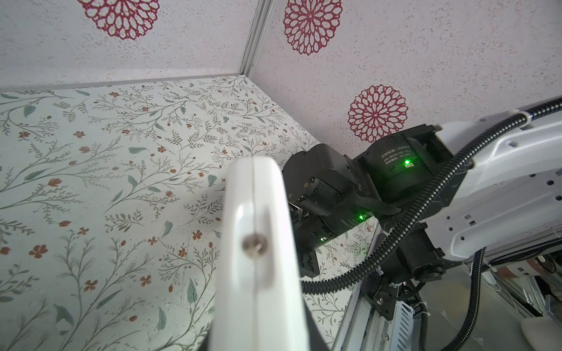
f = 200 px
**Question:** Does point (348, 78) or point (46, 92) sit farther from the camera? Answer in a sentence.
**Answer:** The more distant is point (348, 78).

**Question:** How far off is point (334, 145) from whoever took this picture? Tell me briefly.
**Answer:** Maybe 75.8 cm.

**Question:** What's the distance to point (56, 134) from the camera position? Tell me briefly.
**Answer:** 36.2 cm, roughly.

**Question:** Point (203, 287) further away than point (314, 83)? (Y/N)
**Answer:** N

